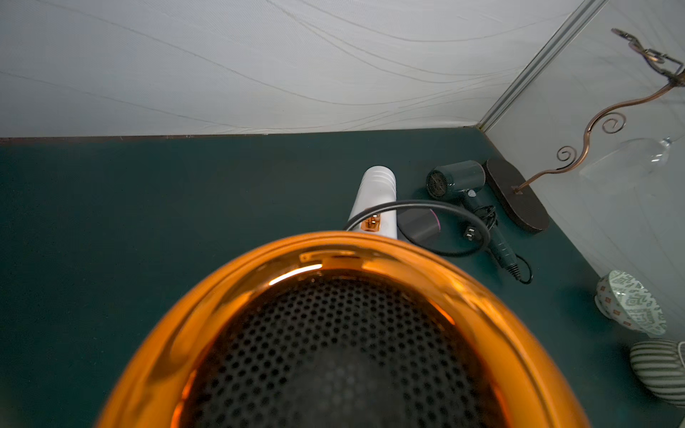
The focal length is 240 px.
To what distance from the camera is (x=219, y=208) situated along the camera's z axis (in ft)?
1.317

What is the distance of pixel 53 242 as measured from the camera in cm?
31.7

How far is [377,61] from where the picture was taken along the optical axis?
19.03 inches

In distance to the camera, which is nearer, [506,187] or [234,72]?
[234,72]

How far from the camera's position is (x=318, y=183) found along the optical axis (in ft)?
1.595

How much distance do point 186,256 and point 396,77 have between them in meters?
0.520

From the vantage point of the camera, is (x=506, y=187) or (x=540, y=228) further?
(x=506, y=187)

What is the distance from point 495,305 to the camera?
0.221 ft

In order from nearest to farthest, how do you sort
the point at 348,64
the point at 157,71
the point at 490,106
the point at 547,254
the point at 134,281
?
the point at 134,281
the point at 157,71
the point at 348,64
the point at 547,254
the point at 490,106

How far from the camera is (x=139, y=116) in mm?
395

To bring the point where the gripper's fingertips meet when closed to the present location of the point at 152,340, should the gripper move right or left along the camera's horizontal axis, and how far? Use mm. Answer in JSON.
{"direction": "left", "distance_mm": 47}

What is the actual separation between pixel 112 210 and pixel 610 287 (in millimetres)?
900

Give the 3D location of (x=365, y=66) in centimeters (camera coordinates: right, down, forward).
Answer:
(5.5, -26.4, 48.4)

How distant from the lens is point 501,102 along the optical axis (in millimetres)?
741

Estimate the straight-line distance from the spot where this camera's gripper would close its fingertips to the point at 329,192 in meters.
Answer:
0.395

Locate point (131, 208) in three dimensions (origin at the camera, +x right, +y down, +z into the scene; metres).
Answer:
(-0.314, 0.003, 0.365)

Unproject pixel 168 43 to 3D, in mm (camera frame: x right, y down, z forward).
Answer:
(-237, -212, 333)

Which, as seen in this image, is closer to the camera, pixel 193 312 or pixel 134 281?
pixel 193 312

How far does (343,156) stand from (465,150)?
0.384 meters

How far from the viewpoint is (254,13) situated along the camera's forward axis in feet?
1.138

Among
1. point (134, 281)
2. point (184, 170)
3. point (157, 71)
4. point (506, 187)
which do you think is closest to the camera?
point (134, 281)

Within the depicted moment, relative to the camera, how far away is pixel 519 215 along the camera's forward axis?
580mm

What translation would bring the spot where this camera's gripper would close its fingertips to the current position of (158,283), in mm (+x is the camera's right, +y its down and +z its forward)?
(-243, 47, 230)

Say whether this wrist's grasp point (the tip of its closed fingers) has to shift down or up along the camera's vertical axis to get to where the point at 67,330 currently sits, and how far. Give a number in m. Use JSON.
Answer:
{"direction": "down", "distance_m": 0.084}

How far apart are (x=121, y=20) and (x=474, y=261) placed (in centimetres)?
66.0

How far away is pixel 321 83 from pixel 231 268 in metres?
0.472

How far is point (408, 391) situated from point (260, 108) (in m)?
0.497
